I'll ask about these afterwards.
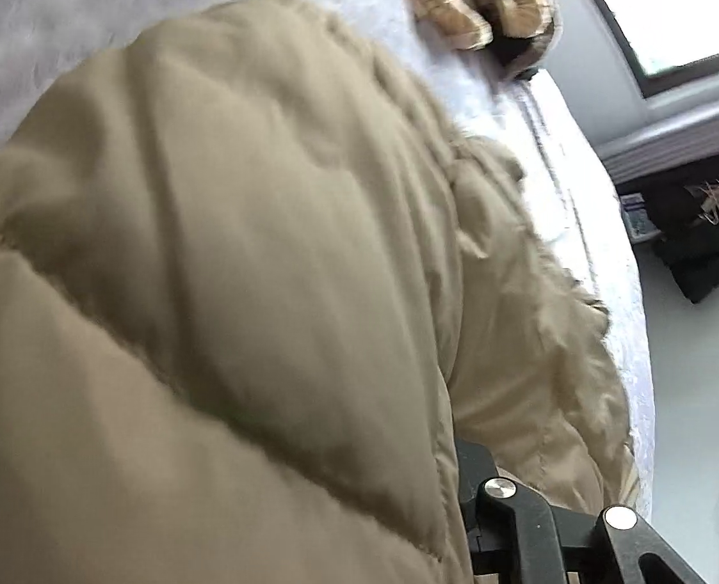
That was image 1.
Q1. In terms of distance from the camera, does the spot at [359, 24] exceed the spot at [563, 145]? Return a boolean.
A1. false

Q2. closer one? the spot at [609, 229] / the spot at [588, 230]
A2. the spot at [588, 230]

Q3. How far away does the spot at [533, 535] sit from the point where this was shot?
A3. 58 mm

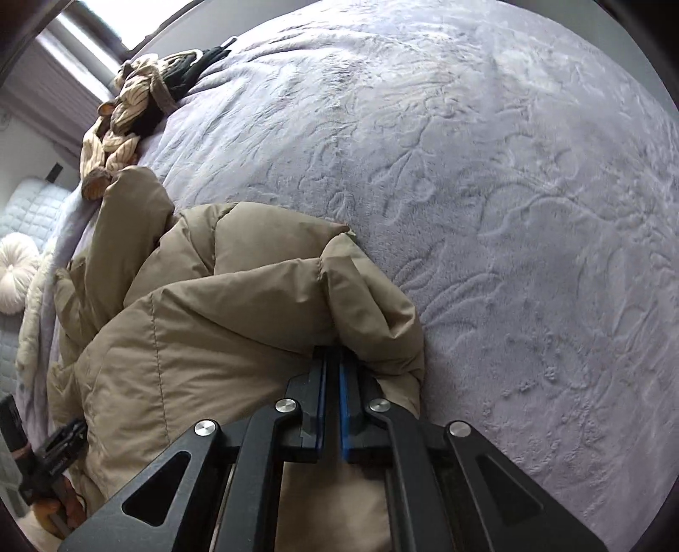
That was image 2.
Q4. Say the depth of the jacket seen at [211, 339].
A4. 105 mm

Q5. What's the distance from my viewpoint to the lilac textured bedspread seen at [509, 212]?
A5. 92 mm

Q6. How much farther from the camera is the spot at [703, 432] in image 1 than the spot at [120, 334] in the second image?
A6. 835 mm

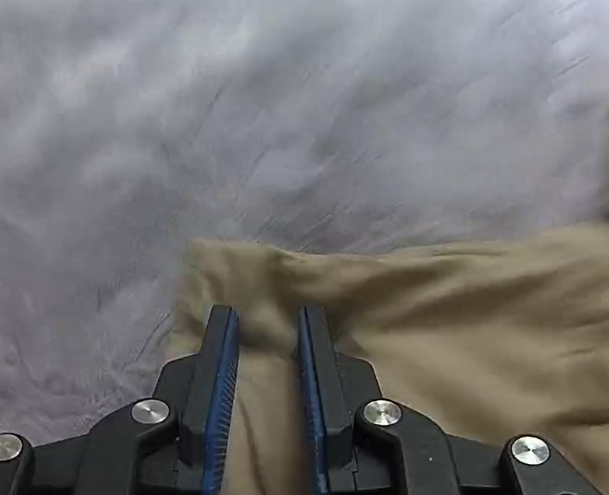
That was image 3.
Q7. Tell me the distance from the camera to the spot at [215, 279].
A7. 154 mm

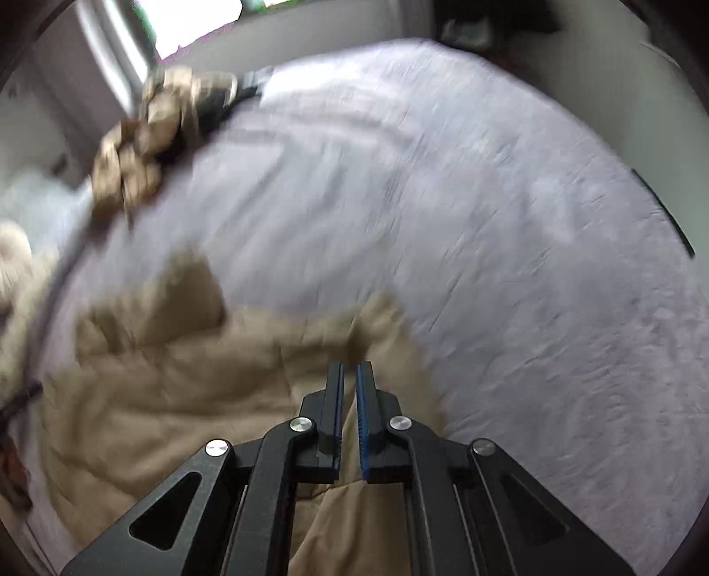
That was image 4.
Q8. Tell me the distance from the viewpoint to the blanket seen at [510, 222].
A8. 205 mm

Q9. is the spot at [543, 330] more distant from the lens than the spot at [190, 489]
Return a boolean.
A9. true

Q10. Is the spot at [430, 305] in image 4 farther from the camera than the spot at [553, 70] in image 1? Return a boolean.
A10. false

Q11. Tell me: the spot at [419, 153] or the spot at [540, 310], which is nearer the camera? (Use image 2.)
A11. the spot at [540, 310]

